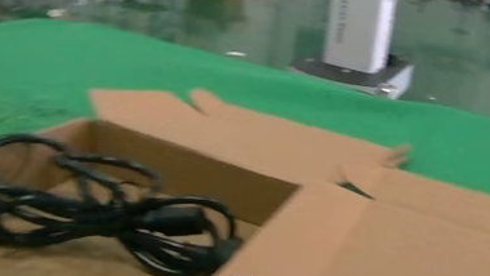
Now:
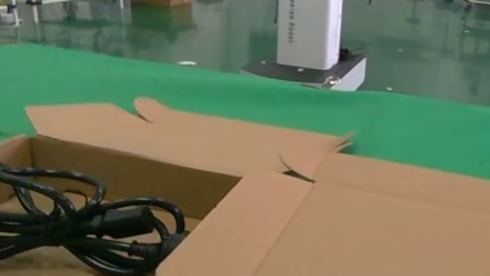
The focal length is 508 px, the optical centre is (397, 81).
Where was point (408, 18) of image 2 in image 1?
[455, 28]
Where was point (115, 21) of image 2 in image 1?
[171, 6]
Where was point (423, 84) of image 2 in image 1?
[466, 96]
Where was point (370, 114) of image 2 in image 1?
[424, 127]
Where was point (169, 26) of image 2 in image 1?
[221, 16]
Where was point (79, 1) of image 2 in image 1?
out of view
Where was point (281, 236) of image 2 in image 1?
[339, 256]
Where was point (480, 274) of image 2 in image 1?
out of view
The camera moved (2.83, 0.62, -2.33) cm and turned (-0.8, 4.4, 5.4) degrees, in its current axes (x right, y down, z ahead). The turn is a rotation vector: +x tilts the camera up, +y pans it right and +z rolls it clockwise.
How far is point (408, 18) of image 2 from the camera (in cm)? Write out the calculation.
Same point in image 1: (455, 28)
Lens distortion: small
Corrected for the turn = (455, 28) rotated by (0.8, -4.4, -5.4) degrees = (410, 18)
Parallax in x = 410 − 408 = 2 px, too small to triangulate
Estimated depth ≈ 528.5 cm
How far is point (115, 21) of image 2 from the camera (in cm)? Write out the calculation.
Same point in image 1: (171, 6)
Lens distortion: small
Corrected for the turn = (171, 6) rotated by (0.8, -4.4, -5.4) degrees = (115, 20)
Parallax in y = 20 − 21 = -1 px, too small to triangulate
Estimated depth ≈ 425.8 cm
